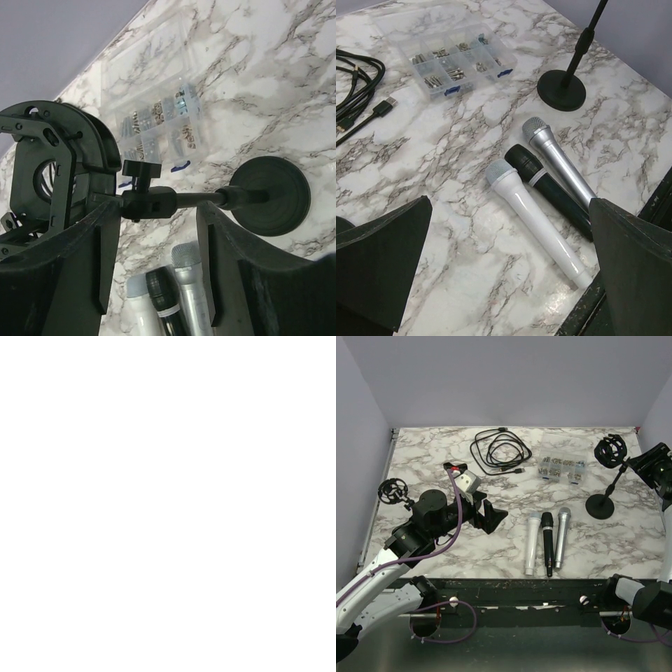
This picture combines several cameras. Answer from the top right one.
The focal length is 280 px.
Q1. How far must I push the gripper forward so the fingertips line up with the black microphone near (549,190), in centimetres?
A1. About 18 cm

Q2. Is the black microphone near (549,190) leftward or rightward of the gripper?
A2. Right

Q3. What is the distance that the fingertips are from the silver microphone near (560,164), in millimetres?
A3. About 333 mm

